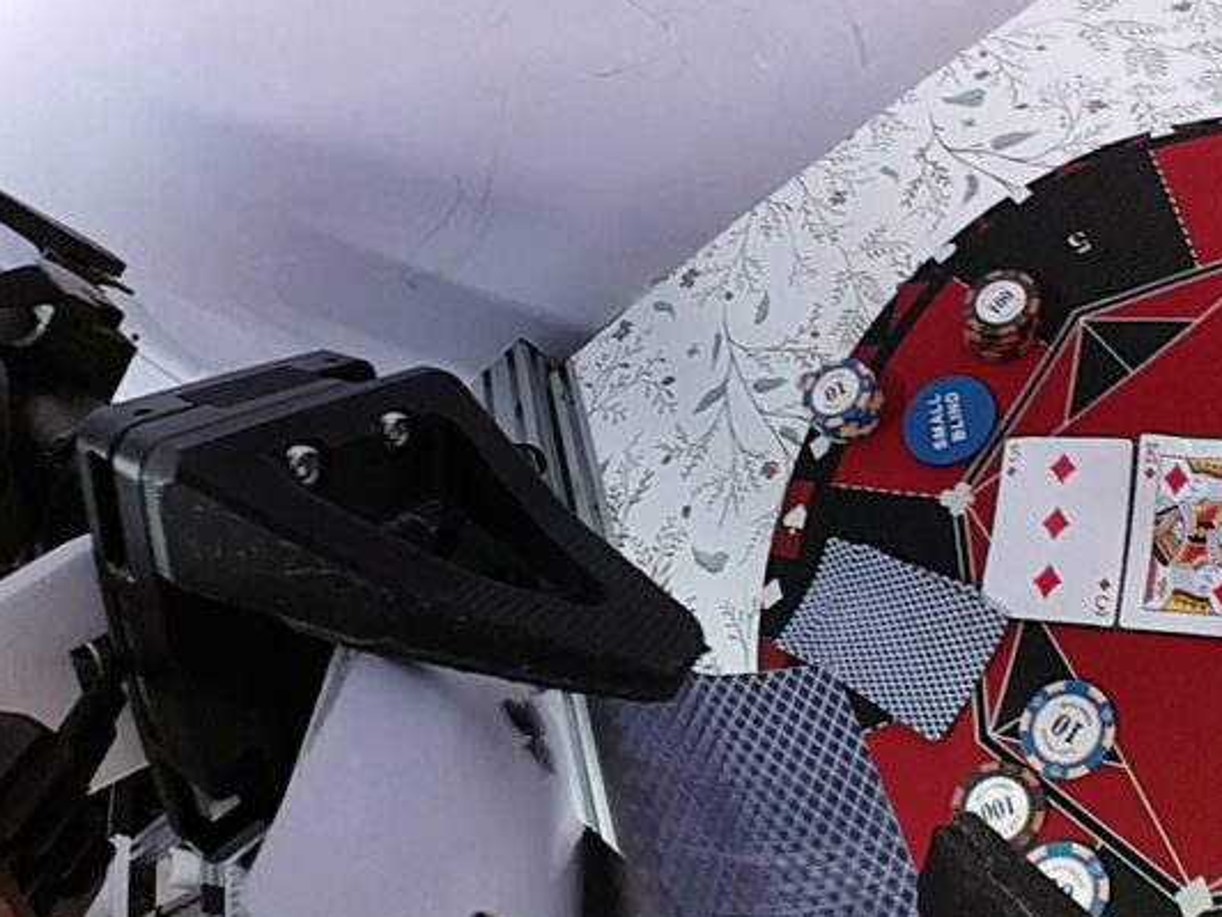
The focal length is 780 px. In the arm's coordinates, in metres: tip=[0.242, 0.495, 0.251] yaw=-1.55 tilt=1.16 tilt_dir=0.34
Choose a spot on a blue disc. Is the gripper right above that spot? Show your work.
Blue disc: at (952, 417)
Going straight down, the gripper lands at: (1039, 880)
Gap right in the picture: about 0.006 m, ignoring height (the point only appears left of the landing spot because of the viewpoint)
Gap up in the picture: about 0.216 m
Picture right, in the arm's axes = (cos(yaw), sin(yaw)) = (cos(-1.55), sin(-1.55)) = (0.021, -1.000)
Picture up, in the arm's axes = (-sin(yaw), cos(yaw)) = (1.000, 0.021)
Move = gap right * picture right + gap up * picture up = 0.006 * (0.021, -1.000) + 0.216 * (1.000, 0.021) = (0.216, -0.001) m
Target = tip + move = (0.242, 0.495) + (0.216, -0.001) = (0.458, 0.494) m
Length of the move = sqrt(0.216^2 + (-0.001)^2) = 0.216 m
Lined up (within 0.02 m)? 0.216 >= 0.02, so no
